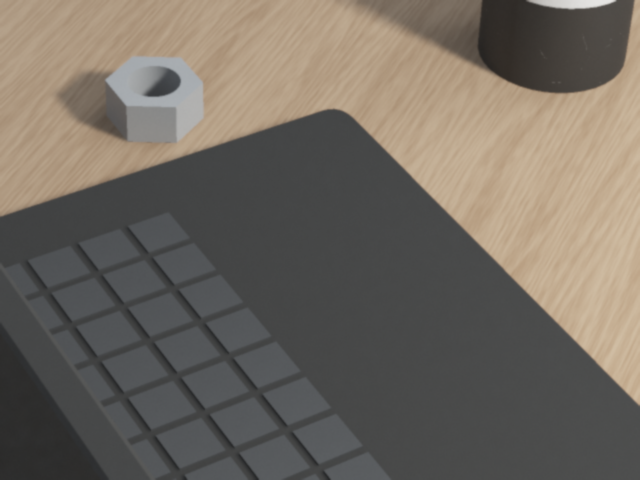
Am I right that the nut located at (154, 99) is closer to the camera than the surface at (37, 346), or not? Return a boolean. false
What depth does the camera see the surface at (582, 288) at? about 0.701 metres
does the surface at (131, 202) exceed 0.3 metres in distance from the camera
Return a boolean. true
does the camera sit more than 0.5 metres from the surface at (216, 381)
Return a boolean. true
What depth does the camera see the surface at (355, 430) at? about 0.628 metres
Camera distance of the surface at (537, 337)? about 0.664 metres
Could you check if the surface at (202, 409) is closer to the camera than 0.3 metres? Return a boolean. false
